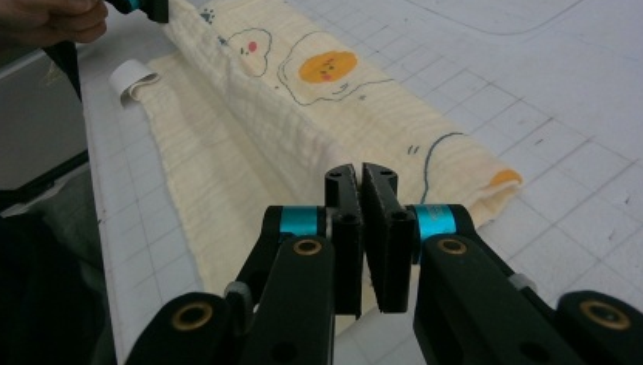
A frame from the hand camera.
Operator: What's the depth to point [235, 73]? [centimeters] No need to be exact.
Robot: It's roughly 22 cm from the lens.
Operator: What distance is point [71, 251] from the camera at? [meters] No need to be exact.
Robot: 0.32 m or so.
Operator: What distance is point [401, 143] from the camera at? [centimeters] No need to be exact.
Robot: I'd say 18 cm.
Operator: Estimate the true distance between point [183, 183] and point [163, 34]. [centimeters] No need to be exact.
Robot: roughly 22 cm
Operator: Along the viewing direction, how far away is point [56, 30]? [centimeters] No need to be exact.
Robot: Roughly 31 cm.
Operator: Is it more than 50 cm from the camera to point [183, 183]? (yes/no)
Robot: no
